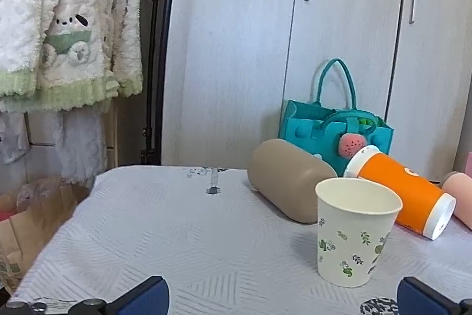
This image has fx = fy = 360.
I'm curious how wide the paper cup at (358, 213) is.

6.0 centimeters

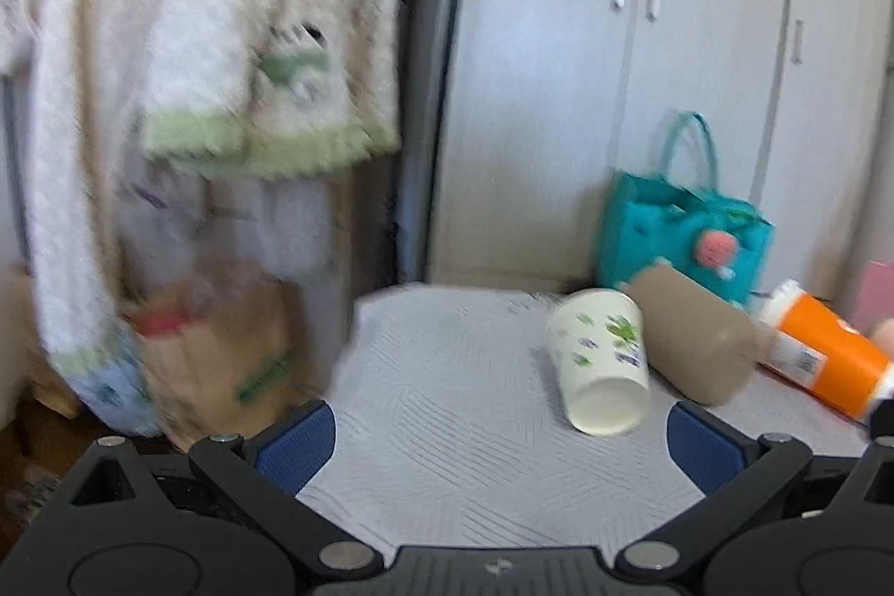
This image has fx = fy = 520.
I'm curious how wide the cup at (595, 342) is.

5.7 centimeters

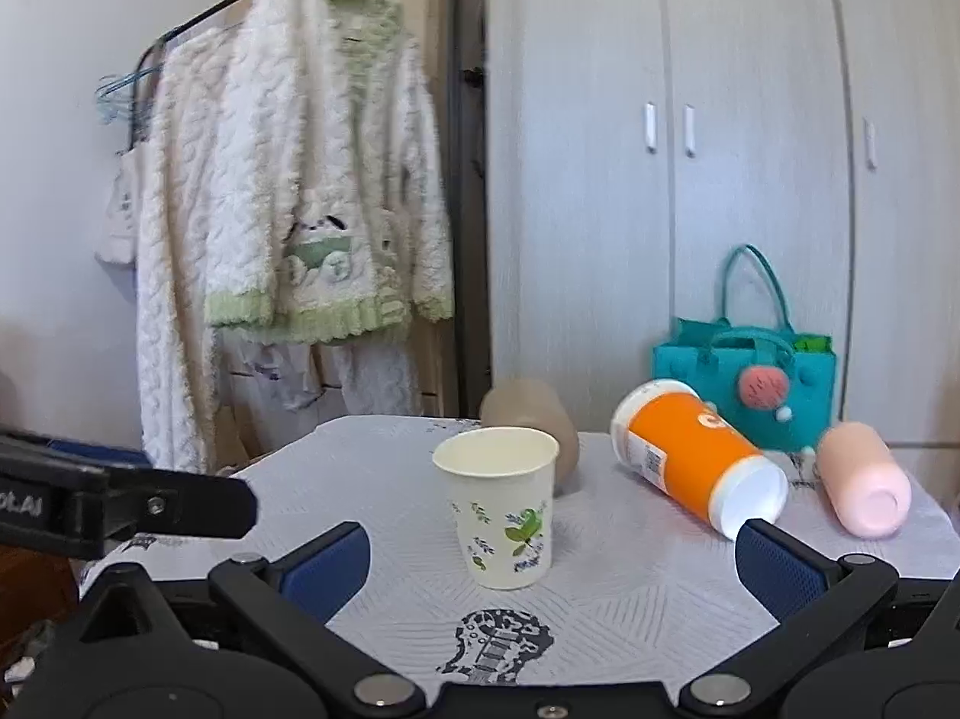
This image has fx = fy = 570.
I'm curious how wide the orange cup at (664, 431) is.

6.7 centimeters

